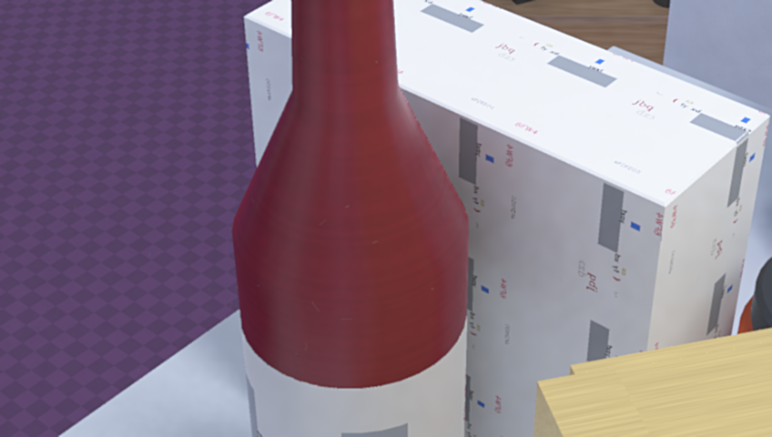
**What's the camera depth reading for the point at <245, 123>?**
~250.8 centimeters

**What's the distance from my viewpoint to the point at <508, 402>?**
~53.7 centimeters

**distance from camera to the point at <385, 59>?**
~42.2 centimeters

**how much further is the point at <758, 142> than the point at <758, 424> from the cam**
~16.5 centimeters

**What's the camera's distance to the point at <501, 131>?**
~47.0 centimeters

**Tell me the distance between the point at <501, 131> and the point at <508, 402>.**
~11.7 centimeters

